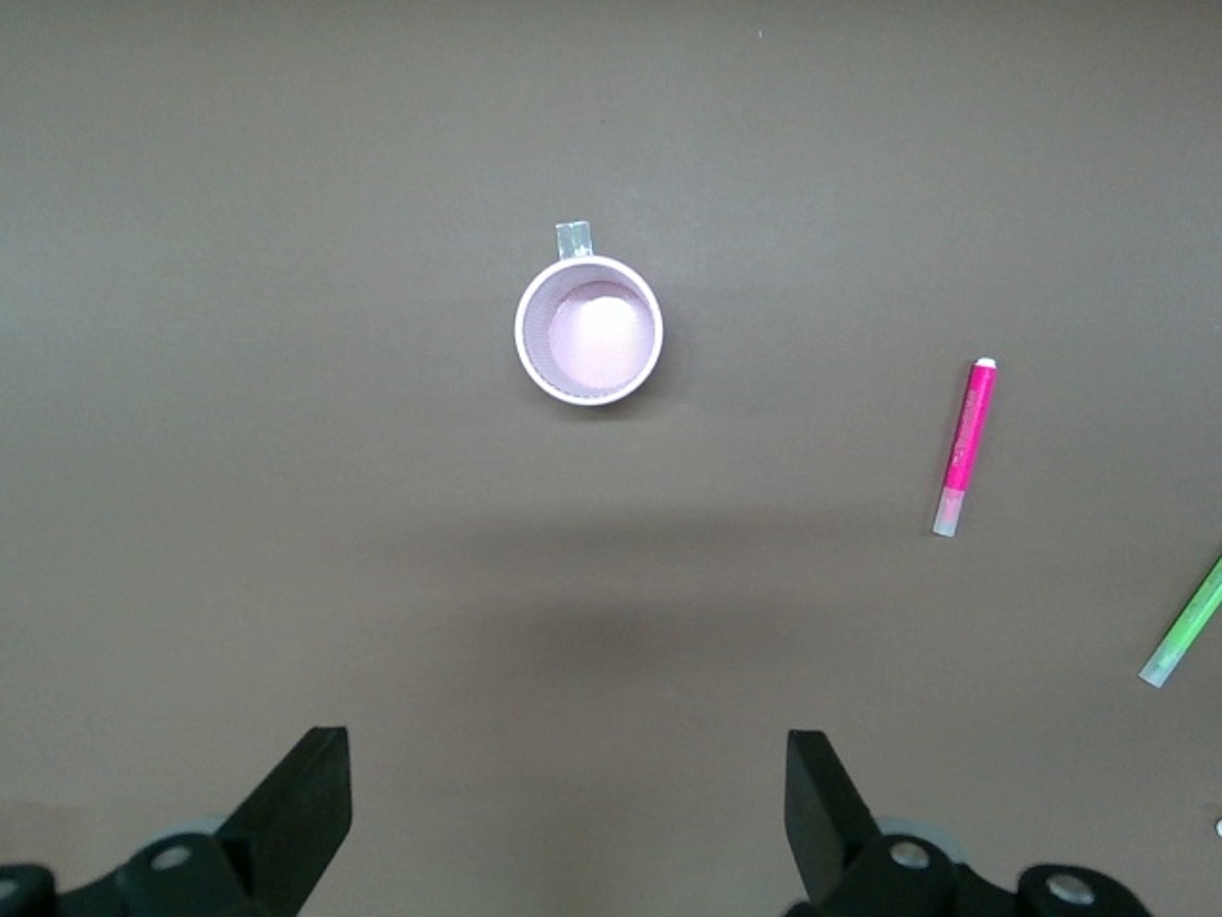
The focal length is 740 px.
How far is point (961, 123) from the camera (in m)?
0.506
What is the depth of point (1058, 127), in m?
0.504
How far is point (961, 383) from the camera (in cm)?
53.5
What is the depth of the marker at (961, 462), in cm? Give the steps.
Actual span ≈ 13.1 cm
Opposite edges: (943, 535), (987, 359)
Apparent span = sqrt((987 - 943)^2 + (535 - 359)^2) = 181 px
Depth = focal length * actual span / apparent span = 740 * 13.1 / 181 = 53.6 cm
